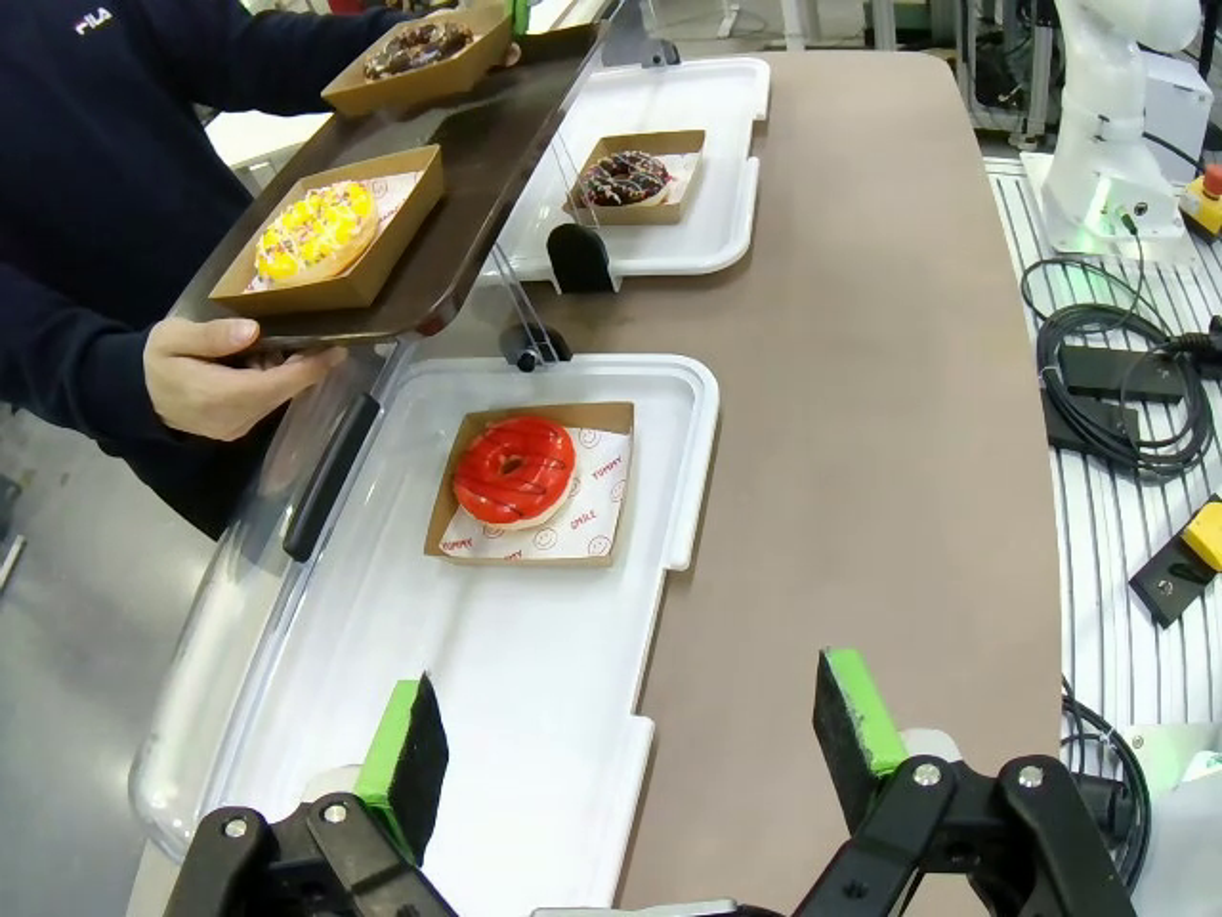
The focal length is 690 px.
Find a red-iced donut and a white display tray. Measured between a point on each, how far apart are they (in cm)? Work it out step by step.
Red-iced donut: at (516, 472), depth ≈ 49.9 cm
White display tray: at (531, 650), depth ≈ 45.0 cm
Difference across the image ≈ 11.9 cm
Depth difference = 49.9 − 45.0 = 4.9 cm
Straight-line distance = √(difference across the image² + depth difference²) = √(11.9² + 4.9²) = 12.9 cm
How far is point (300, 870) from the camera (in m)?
0.08
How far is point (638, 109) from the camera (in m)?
0.83
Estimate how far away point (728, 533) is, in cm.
47.1
